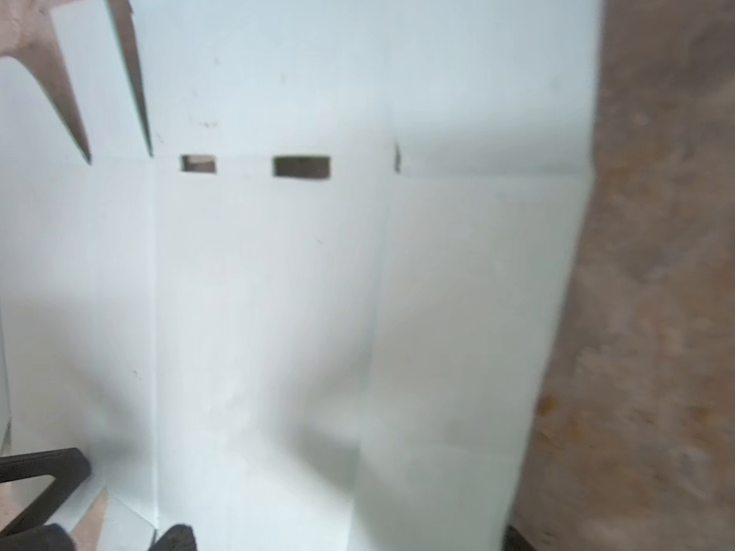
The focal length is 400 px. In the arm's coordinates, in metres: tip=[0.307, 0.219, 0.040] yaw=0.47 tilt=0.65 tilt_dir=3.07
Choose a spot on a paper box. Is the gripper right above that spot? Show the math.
Paper box: pixel (265, 307)
Spot straight below the gripper: (368, 503)
Error right in the picture ≈ -0.031 m
Error up in the picture ≈ 0.049 m
Picture right, in the arm's axes = (cos(yaw), sin(yaw)) = (cos(0.47), sin(0.47)) = (0.892, 0.453)
Picture up, in the arm's axes = (-sin(yaw), cos(yaw)) = (-0.453, 0.892)
Move = error right · picture right + error up · picture up = -0.031 · (0.892, 0.453) + 0.049 · (-0.453, 0.892) = (-0.050, 0.030) m
Goal = tip + move = (0.307, 0.219) + (-0.050, 0.030) = (0.257, 0.249) m
Distance to move = √((-0.050)² + 0.030²) = 0.058 m
Lined up (within 0.02 m)? 0.058 ≥ 0.02, so no
